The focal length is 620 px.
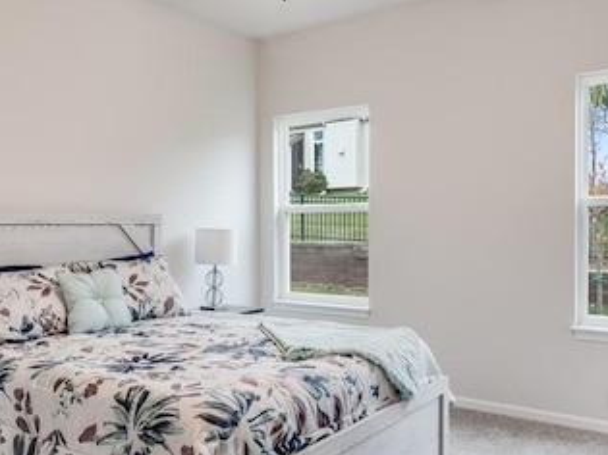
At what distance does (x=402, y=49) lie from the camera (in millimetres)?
4327

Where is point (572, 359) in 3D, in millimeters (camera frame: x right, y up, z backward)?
(1599, -791, -3661)

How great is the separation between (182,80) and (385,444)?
119 inches

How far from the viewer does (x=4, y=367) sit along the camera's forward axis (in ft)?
7.78

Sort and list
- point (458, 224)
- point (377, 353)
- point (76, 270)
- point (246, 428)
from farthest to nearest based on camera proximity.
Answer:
1. point (458, 224)
2. point (76, 270)
3. point (377, 353)
4. point (246, 428)

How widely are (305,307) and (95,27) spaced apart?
2479 mm

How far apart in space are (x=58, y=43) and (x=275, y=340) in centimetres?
227

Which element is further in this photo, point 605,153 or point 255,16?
point 255,16

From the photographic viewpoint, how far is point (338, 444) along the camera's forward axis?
2.15m

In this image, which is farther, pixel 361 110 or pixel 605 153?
pixel 361 110

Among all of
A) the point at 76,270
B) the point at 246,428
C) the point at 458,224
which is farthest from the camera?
the point at 458,224

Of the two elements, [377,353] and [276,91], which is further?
[276,91]

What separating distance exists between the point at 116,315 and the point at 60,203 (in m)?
0.90

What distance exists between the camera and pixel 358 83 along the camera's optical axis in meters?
4.54

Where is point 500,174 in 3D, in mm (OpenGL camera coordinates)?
(1242, 330, -3929)

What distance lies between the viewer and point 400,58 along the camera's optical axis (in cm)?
434

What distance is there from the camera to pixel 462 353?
4058mm

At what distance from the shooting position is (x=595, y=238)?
372 centimetres

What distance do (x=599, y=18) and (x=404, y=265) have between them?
1.91 m

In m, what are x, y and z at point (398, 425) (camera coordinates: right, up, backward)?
(0.39, -0.82, -2.54)

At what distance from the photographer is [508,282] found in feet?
12.7

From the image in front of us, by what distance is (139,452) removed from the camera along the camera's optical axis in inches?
70.4

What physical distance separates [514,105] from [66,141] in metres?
2.73
